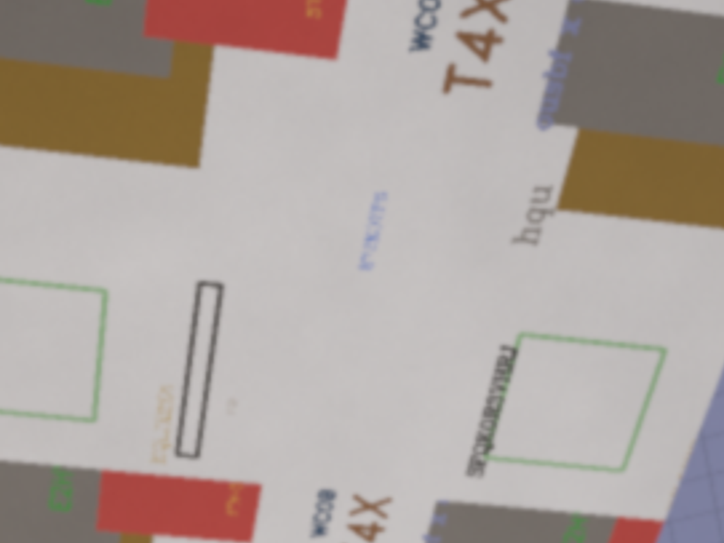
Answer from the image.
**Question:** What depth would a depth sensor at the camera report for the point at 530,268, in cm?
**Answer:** Around 23.0 cm

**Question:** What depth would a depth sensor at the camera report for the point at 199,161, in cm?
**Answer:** Around 21.5 cm

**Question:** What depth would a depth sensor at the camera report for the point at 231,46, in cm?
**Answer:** Around 20.5 cm

